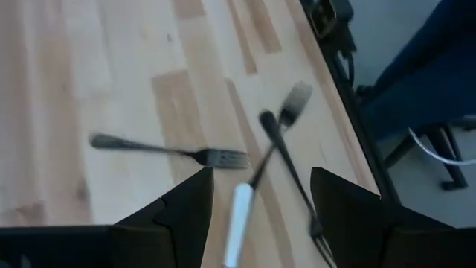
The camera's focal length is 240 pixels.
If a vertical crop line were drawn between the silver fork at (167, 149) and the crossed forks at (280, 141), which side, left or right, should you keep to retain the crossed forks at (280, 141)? Right.
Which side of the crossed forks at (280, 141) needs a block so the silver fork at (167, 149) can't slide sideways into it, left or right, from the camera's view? Left.
